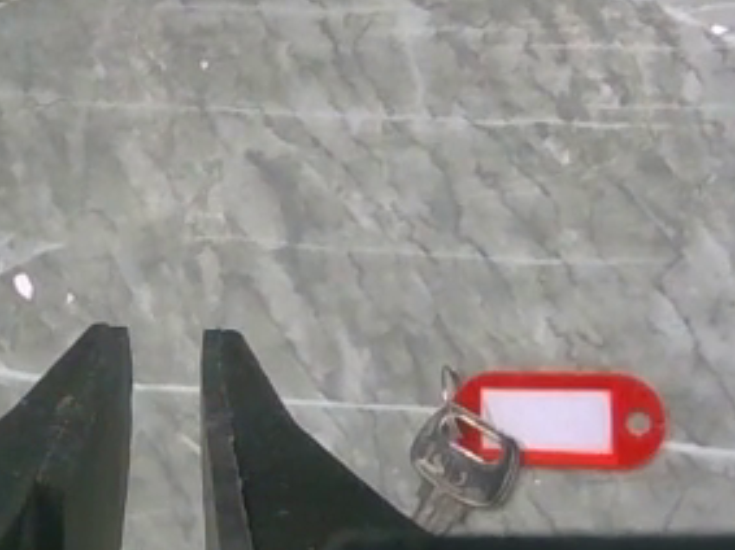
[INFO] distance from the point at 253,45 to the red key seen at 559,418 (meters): 0.126
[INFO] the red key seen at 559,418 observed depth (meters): 0.279
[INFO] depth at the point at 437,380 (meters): 0.288
